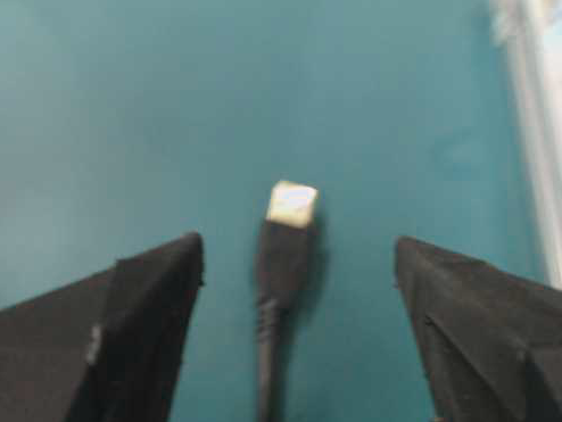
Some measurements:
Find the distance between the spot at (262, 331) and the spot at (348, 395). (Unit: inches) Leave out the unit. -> 1
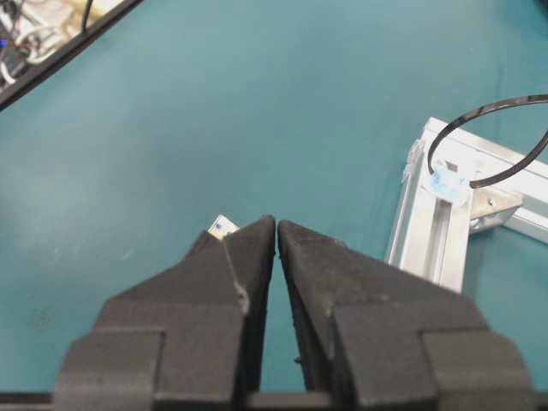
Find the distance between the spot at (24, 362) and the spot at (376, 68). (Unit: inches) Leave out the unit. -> 11
